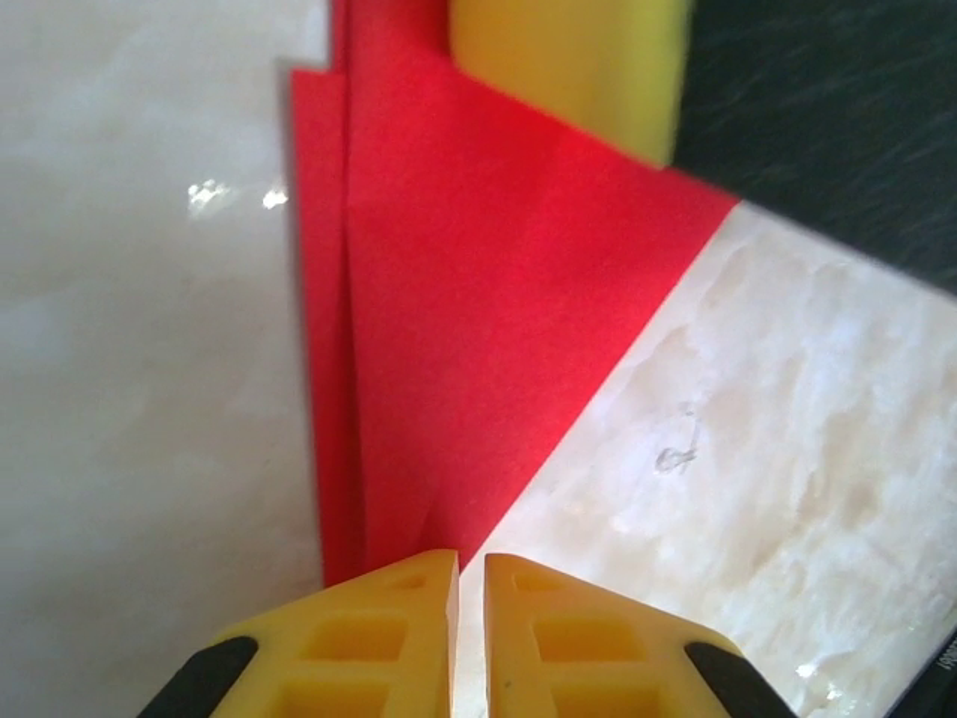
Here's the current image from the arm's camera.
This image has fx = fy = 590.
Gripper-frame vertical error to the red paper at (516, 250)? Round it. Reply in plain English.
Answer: For the arm to point straight at the red paper at (516, 250), its up/down shift in the tool frame is 0.05 m up.
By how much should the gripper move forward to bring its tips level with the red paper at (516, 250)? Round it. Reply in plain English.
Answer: Depth-wise, along the approach, the red paper at (516, 250) lies in front of the fingers by 0.02 m.
